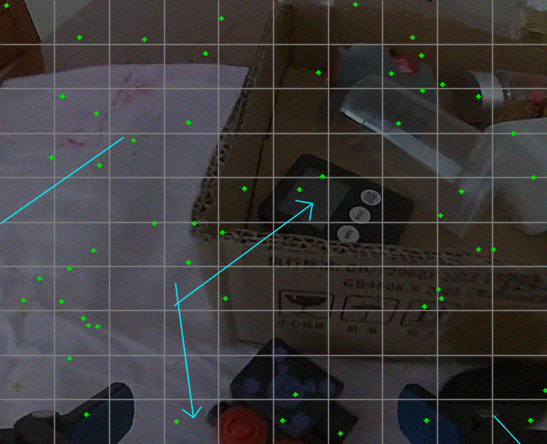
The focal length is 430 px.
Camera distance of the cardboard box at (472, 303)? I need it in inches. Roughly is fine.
6 inches
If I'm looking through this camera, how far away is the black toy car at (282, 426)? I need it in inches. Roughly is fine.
6 inches
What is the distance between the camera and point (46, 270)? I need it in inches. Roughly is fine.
8 inches
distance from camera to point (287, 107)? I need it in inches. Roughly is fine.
12 inches
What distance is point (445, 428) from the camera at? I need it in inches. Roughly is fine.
4 inches
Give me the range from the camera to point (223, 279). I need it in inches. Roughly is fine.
6 inches
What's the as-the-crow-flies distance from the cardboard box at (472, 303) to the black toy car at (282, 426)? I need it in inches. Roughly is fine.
3 inches
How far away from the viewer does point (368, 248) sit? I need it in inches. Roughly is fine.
5 inches
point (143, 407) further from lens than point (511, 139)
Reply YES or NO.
NO
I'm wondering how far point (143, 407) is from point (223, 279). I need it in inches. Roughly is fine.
3 inches
